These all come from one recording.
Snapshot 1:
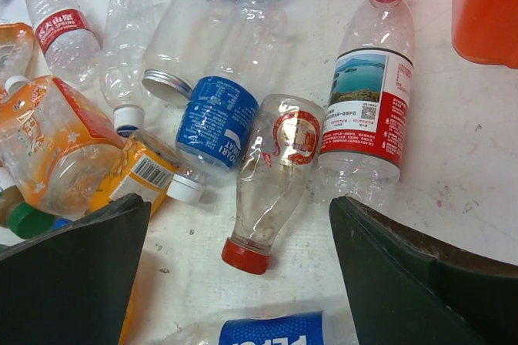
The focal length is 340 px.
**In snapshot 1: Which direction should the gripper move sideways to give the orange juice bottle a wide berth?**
right

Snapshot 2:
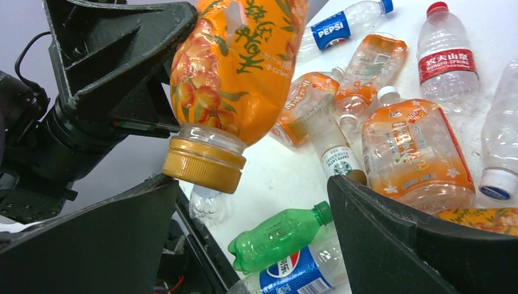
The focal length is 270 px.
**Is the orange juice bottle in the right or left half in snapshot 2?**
right

